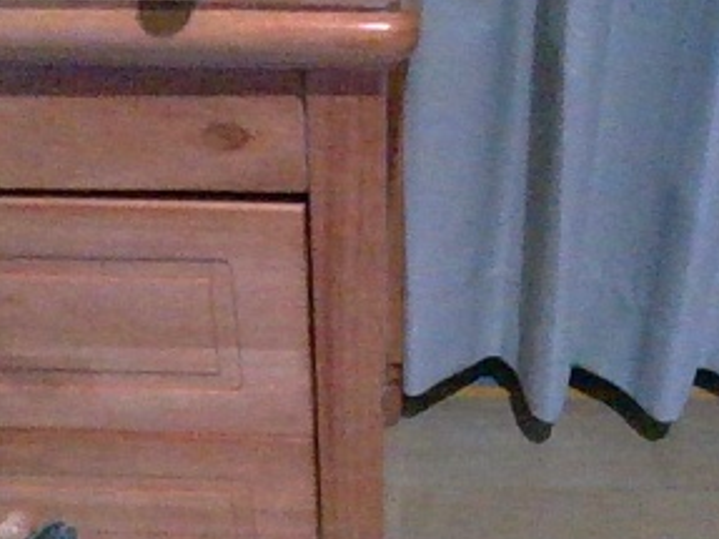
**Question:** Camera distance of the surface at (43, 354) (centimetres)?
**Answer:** The depth of the surface at (43, 354) is 54.9cm.

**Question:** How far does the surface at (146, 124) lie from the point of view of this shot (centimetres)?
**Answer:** Seen from the camera, the surface at (146, 124) lies at a depth of 48.8cm.

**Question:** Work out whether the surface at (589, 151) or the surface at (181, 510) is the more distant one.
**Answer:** Looking at the surface at (589, 151) and the surface at (181, 510), the one further back is the surface at (589, 151).

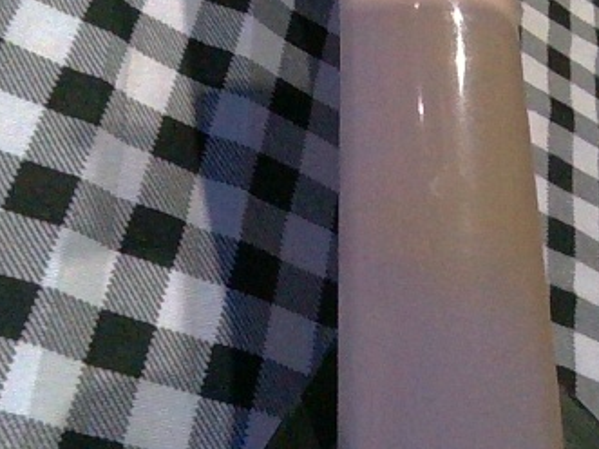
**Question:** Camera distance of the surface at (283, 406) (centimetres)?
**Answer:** The depth of the surface at (283, 406) is 13.3cm.

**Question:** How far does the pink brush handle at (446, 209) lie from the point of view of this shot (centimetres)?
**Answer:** Seen from the camera, the pink brush handle at (446, 209) lies at a depth of 7.8cm.

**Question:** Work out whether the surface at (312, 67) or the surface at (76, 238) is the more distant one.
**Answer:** Looking at the surface at (312, 67) and the surface at (76, 238), the one further back is the surface at (312, 67).

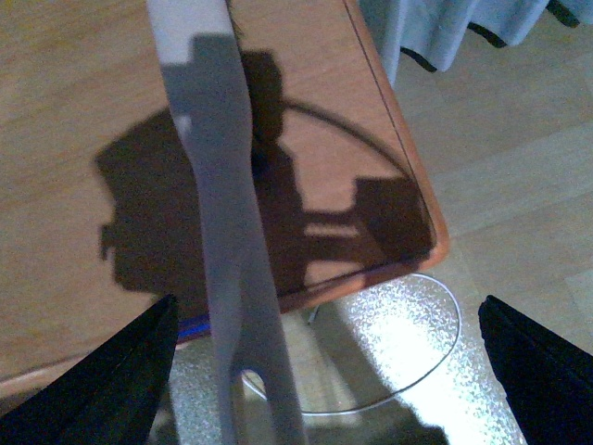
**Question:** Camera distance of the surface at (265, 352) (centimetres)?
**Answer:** The depth of the surface at (265, 352) is 13.1cm.

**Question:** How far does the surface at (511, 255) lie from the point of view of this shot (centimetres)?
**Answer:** Seen from the camera, the surface at (511, 255) lies at a depth of 72.1cm.

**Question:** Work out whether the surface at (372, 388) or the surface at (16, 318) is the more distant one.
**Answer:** Looking at the surface at (372, 388) and the surface at (16, 318), the one further back is the surface at (372, 388).

